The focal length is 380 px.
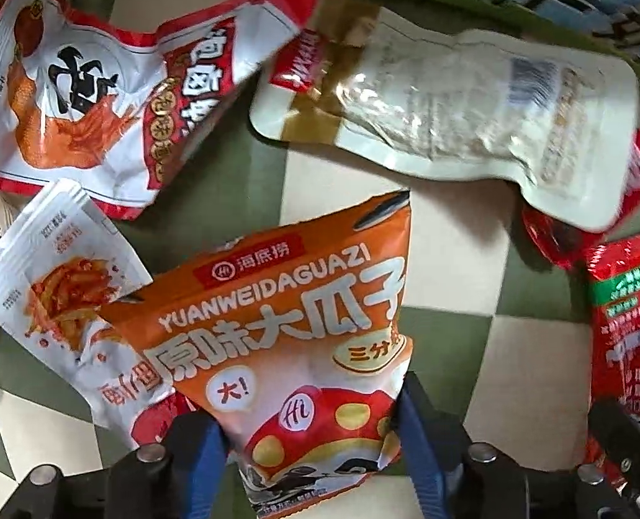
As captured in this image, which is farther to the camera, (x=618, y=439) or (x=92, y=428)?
(x=92, y=428)

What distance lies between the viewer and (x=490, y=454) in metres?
0.07

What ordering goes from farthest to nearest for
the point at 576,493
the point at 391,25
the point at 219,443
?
the point at 391,25 → the point at 219,443 → the point at 576,493

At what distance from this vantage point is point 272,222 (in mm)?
131

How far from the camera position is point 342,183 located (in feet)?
0.42

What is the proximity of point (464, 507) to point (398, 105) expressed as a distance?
0.386 ft

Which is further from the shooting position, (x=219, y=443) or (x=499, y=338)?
(x=499, y=338)

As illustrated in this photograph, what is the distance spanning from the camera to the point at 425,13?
0.12 m

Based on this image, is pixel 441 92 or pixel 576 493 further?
pixel 441 92

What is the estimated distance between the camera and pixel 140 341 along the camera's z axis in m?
0.08

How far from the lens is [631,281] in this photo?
12.5 centimetres

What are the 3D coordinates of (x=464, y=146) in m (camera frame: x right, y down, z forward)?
(0.049, -0.039, 0.119)

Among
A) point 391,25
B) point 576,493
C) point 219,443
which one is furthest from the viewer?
point 391,25

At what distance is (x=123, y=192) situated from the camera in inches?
4.82

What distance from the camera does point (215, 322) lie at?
0.08 m

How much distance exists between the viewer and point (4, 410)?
151 millimetres

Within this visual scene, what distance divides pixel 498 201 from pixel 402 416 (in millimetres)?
82

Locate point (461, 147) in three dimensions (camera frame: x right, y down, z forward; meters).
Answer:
(0.048, -0.038, 0.120)

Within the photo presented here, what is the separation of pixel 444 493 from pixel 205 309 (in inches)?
2.55

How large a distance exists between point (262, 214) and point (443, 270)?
0.219 ft

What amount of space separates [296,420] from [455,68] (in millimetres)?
126

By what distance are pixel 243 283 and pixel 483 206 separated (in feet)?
0.30

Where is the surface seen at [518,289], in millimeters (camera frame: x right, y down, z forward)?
(76, 11, 132)
